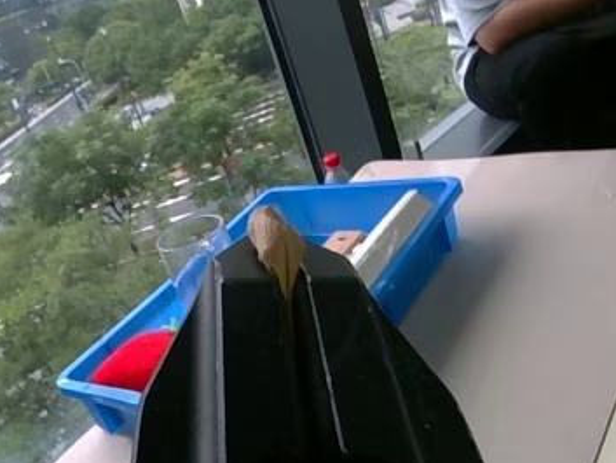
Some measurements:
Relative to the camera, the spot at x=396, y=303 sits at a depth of 55.8 cm.
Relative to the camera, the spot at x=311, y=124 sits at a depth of 127.5 cm.
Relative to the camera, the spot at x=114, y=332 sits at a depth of 61.6 cm.
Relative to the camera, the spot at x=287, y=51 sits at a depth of 125.2 cm.
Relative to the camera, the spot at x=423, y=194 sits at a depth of 60.8 cm.
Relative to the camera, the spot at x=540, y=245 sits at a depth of 59.6 cm.
